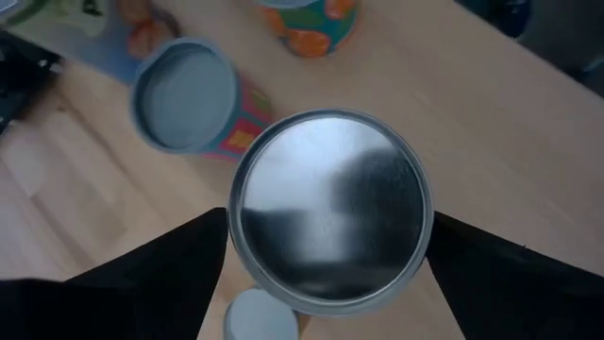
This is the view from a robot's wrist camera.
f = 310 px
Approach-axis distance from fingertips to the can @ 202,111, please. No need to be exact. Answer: 0.07m more.
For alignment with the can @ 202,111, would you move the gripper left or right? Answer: Confirmed: left.
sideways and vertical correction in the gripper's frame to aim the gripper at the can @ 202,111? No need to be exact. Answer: Move the gripper 0.06m to the left and 0.03m up.
